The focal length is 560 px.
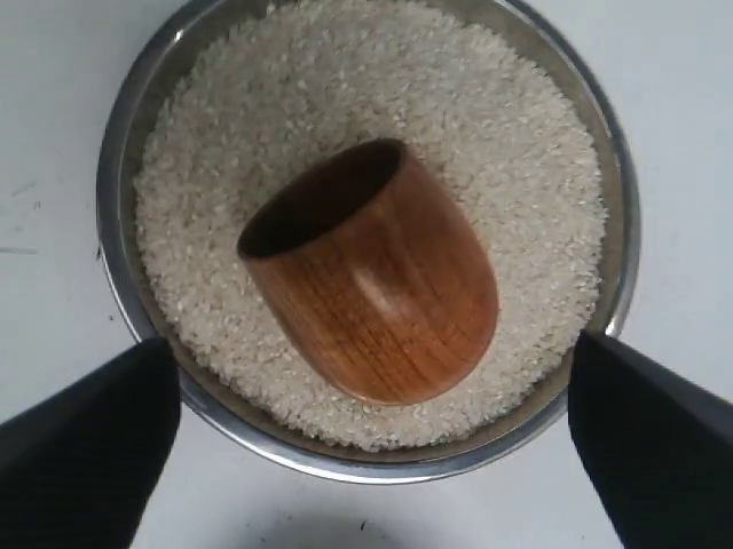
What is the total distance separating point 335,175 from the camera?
209mm

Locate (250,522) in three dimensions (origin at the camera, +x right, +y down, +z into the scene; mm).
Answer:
(-49, 115, 241)

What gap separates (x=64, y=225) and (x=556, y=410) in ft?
0.727

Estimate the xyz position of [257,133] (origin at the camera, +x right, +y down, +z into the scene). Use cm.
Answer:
(-4.2, -4.6, 22.1)

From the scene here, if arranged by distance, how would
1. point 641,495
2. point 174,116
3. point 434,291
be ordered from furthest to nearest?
1. point 174,116
2. point 434,291
3. point 641,495

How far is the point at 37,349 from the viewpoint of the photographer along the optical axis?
234mm

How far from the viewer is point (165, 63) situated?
23.0 cm

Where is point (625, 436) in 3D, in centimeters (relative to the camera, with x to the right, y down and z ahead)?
(4.3, 3.0, 9.3)

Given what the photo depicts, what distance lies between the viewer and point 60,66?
0.253 meters

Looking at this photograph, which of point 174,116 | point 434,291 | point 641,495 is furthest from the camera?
point 174,116

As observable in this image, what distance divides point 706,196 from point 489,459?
0.182 meters

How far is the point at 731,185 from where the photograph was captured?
300 millimetres

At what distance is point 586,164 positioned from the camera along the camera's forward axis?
10.40 inches

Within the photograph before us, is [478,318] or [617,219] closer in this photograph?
[478,318]

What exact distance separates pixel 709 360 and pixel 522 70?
0.172 m

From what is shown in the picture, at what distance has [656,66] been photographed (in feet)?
0.976

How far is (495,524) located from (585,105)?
0.649 ft

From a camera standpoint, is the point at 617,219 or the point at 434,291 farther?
the point at 617,219

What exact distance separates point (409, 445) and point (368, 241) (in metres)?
0.108

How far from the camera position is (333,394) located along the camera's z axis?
222mm

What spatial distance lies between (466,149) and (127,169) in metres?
0.134

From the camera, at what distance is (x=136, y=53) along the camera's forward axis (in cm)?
26.0

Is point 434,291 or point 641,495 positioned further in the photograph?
point 434,291
